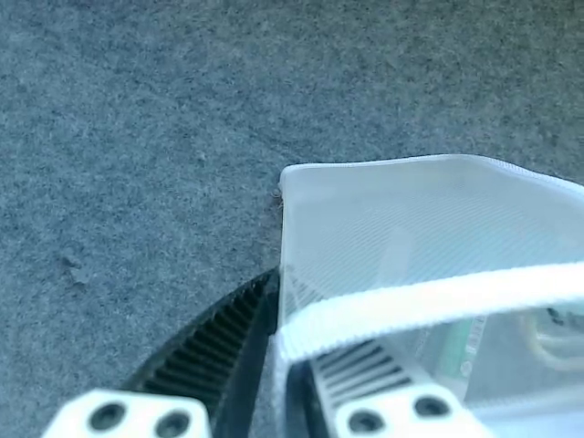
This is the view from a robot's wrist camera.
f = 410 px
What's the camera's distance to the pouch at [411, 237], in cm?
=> Around 23.8cm.
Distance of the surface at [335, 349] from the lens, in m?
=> It's 0.092m away.
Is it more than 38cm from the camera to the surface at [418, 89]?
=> No
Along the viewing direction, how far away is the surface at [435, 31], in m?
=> Its depth is about 0.292m.
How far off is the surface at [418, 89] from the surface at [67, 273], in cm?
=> Just about 26.0cm.
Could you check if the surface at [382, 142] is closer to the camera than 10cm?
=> No
